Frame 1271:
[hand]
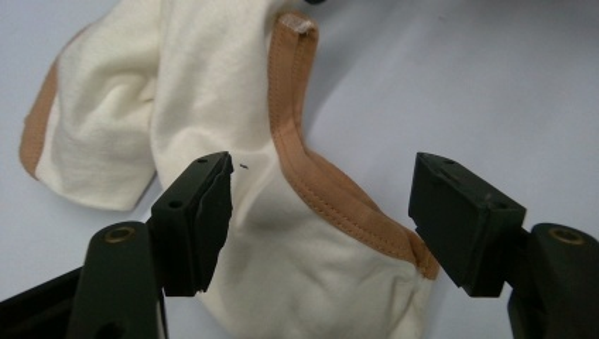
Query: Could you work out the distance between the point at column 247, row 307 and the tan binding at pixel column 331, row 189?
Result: 5.2 centimetres
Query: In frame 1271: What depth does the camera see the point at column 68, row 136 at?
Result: 13.0 centimetres
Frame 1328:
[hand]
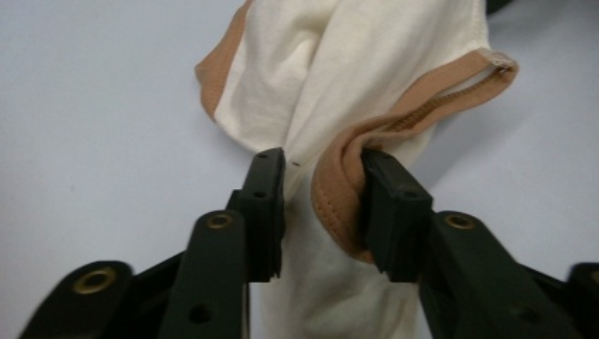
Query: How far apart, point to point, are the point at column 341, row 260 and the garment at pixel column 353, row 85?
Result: 5.6 centimetres
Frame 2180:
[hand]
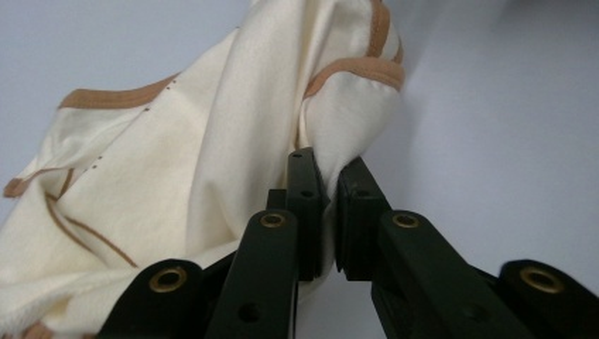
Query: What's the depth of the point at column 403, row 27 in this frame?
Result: 19.5 centimetres
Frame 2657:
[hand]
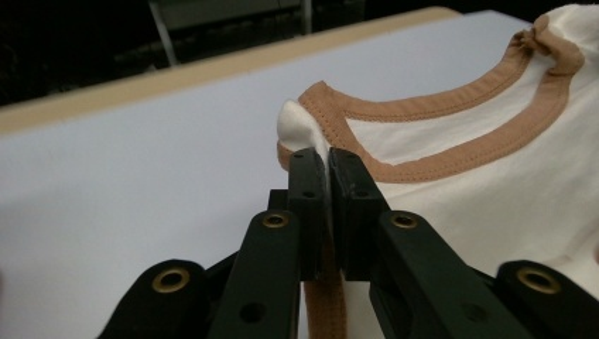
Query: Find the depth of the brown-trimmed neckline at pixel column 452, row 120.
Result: 12.7 centimetres
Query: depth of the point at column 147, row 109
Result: 31.8 centimetres
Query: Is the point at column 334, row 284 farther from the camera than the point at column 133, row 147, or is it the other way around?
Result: the point at column 133, row 147
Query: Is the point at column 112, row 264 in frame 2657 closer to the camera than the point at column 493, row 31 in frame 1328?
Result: no
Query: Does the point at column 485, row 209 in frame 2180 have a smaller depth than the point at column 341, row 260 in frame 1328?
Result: no
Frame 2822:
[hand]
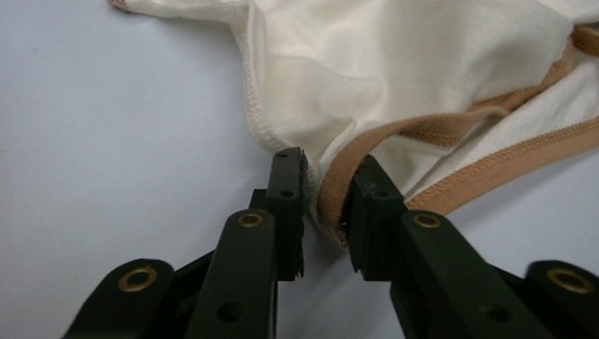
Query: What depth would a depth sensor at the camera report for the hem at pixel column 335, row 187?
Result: 9.1 centimetres
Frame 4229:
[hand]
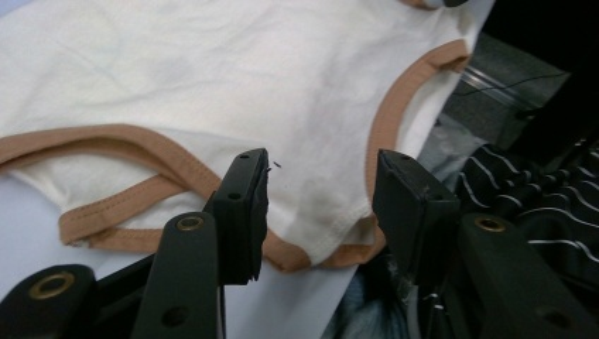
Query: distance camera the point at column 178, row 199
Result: 13.9 centimetres
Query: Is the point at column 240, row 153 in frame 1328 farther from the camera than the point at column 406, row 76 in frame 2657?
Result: no
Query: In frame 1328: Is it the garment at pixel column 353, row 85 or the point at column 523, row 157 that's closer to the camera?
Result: the garment at pixel column 353, row 85
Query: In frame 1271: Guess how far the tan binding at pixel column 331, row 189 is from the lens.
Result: 11.3 centimetres
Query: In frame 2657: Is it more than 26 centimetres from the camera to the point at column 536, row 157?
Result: no
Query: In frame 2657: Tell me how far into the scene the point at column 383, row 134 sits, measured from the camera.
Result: 11.9 centimetres
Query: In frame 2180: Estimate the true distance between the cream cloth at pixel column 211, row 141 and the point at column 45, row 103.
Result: 18.2 centimetres
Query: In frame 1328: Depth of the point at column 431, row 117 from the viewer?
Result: 10.3 centimetres
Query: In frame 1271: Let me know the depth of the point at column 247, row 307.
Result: 11.0 centimetres
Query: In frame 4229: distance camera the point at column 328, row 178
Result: 15.5 centimetres
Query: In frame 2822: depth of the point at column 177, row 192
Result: 11.3 centimetres
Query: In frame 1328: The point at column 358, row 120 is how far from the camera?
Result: 10.3 centimetres
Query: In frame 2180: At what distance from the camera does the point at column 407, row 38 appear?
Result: 19.0 centimetres
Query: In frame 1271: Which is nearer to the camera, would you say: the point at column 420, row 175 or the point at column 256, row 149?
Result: the point at column 420, row 175
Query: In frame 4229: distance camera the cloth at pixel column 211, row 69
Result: 17.5 centimetres
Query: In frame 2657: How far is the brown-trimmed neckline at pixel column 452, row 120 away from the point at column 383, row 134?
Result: 3.3 centimetres
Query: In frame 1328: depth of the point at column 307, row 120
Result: 10.4 centimetres
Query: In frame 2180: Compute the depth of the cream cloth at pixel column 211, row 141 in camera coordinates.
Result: 9.8 centimetres
